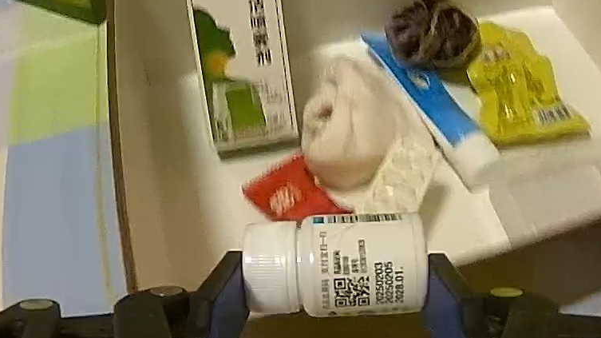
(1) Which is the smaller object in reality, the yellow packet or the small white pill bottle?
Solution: small white pill bottle
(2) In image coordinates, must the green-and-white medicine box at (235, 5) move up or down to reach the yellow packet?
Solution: down
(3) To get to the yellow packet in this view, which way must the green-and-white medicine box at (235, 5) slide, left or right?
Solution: right
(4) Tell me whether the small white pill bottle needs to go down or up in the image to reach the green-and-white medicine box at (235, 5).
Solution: up
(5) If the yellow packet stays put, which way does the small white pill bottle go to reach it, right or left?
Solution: right
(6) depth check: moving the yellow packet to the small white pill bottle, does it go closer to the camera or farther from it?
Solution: closer
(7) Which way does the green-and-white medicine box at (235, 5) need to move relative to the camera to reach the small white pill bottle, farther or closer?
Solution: closer
